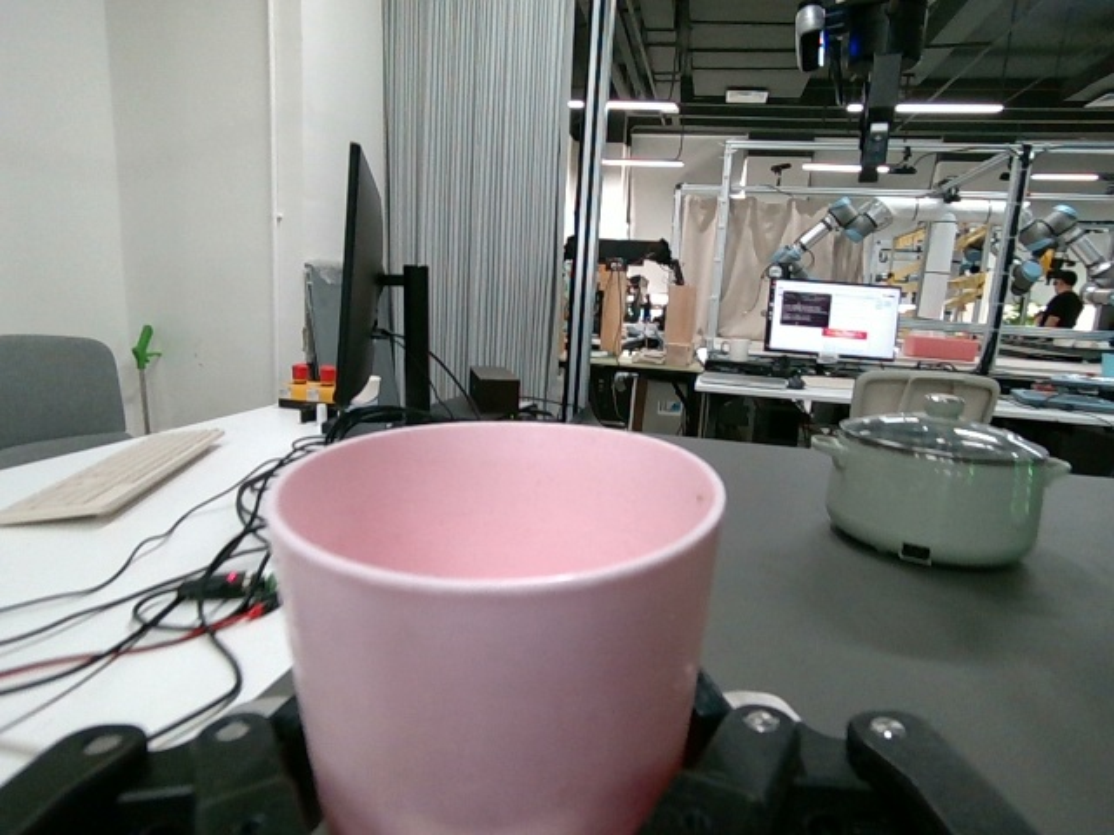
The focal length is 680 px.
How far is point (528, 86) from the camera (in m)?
2.527
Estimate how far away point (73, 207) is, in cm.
220.3
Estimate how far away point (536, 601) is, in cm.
7.5
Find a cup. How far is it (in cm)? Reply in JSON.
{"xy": [496, 630], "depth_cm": 7.5}
